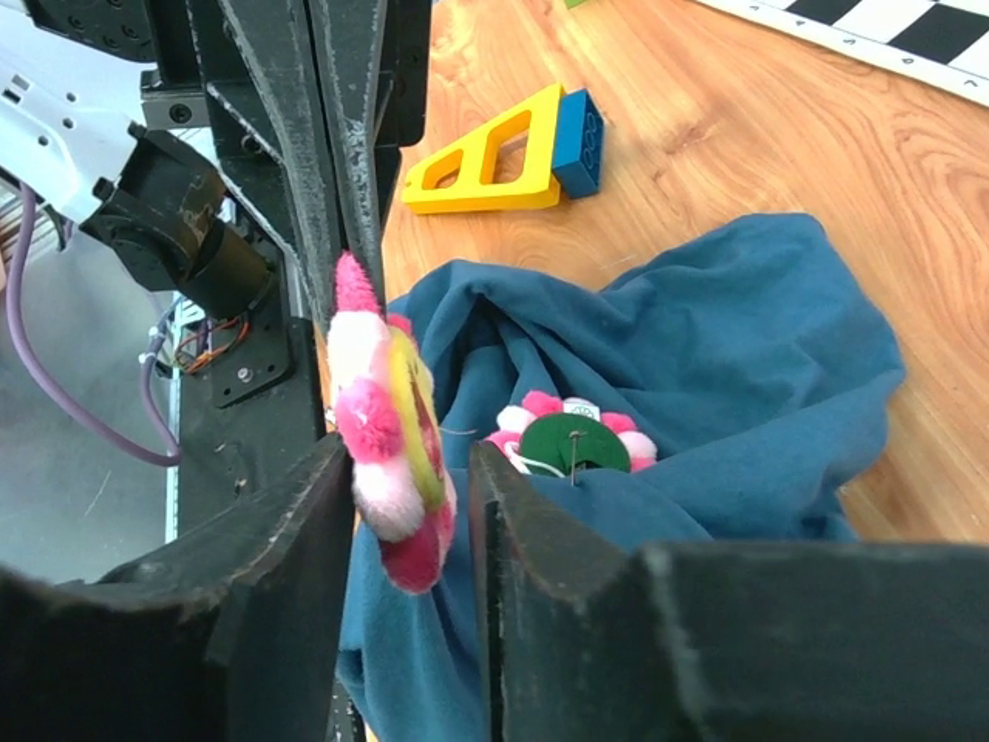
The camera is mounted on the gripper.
toward the yellow block seen at (469, 158), the camera-relative depth direction for the garment seen at (731, 343): farther
If the garment seen at (731, 343) were picked up and set down at the blue brick seen at (577, 146), it would have traveled across the image to the left.
The garment seen at (731, 343) sits, compared with the yellow block seen at (469, 158), to the right in the photo.
Looking at the image, the blue brick seen at (577, 146) is positioned relative to the garment seen at (731, 343) in this vertical direction: up.
Vertical direction in the photo, the yellow block seen at (469, 158) to the garment seen at (731, 343): down.
